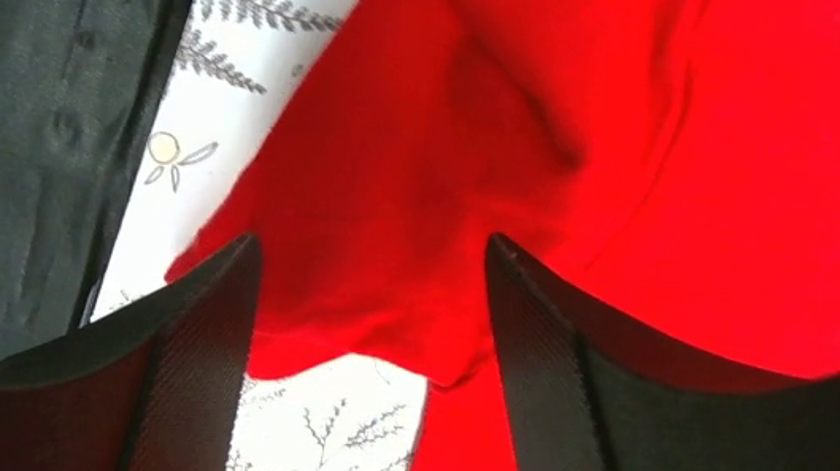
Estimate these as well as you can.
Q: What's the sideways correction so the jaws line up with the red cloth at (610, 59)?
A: Best guess: 54mm to the right.
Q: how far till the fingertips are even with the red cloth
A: It's 28mm.
